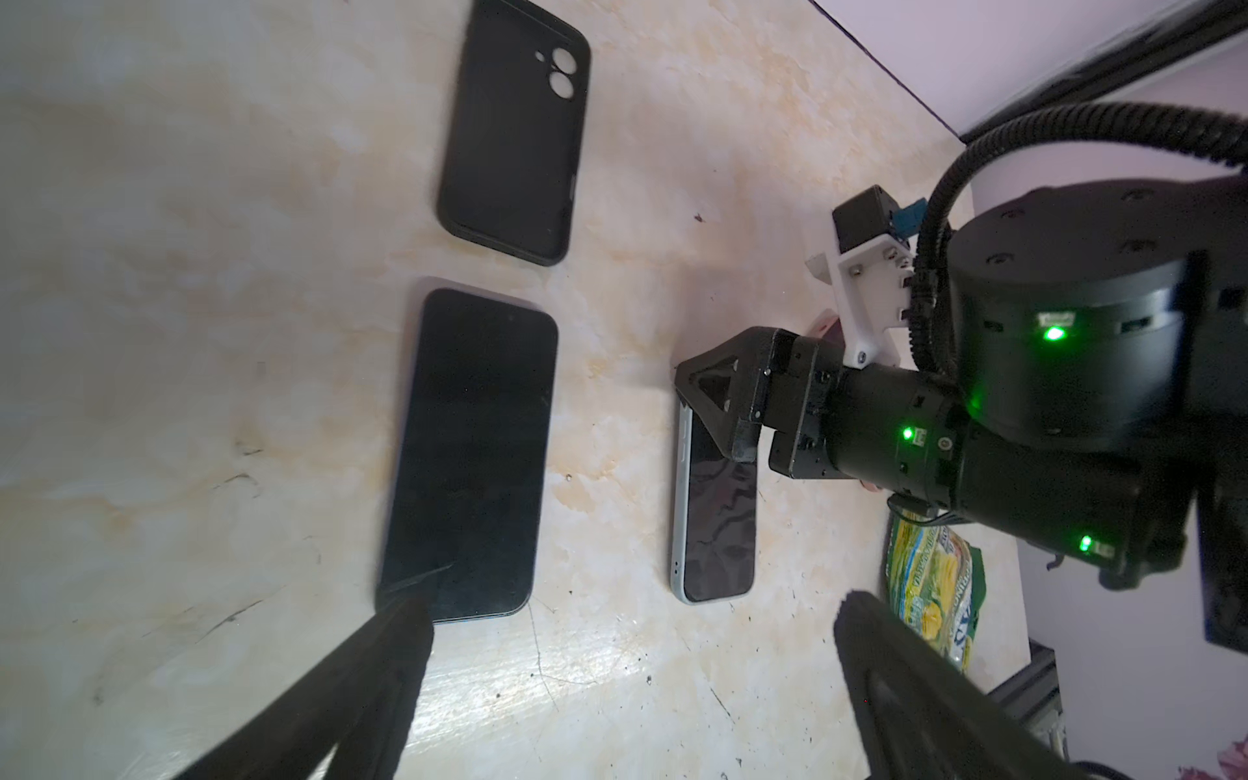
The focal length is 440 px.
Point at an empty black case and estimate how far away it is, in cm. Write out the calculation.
Location: (514, 129)
Opposite edges: (449, 121), (581, 139)
Size in the image = sqrt((581 - 449)^2 + (139 - 121)^2) = 133 px
Actual size ≈ 8.0 cm
Depth = focal length * actual size / size in the image = 440 * 8.0 / 133 = 26.5 cm
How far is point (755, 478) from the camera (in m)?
0.319
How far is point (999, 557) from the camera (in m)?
0.555
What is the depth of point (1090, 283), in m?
0.112
